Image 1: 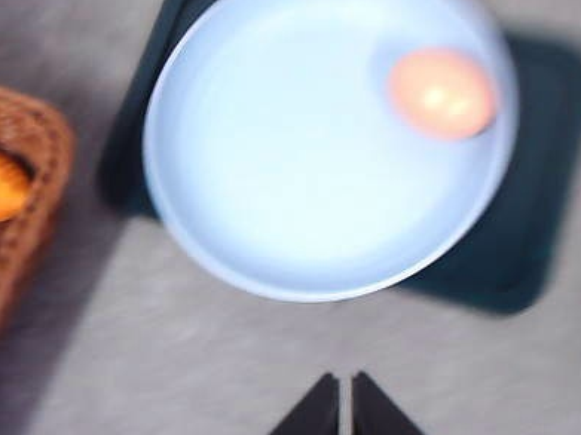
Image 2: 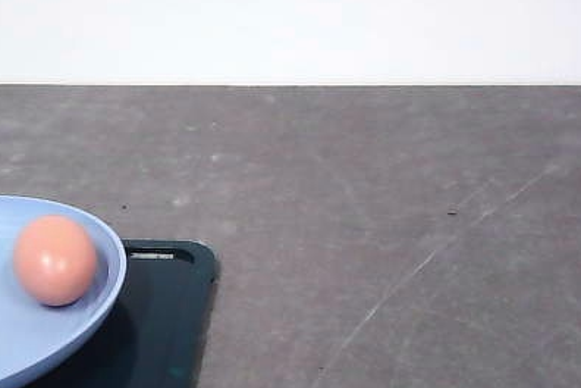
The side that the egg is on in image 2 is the left.
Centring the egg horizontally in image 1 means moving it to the left.
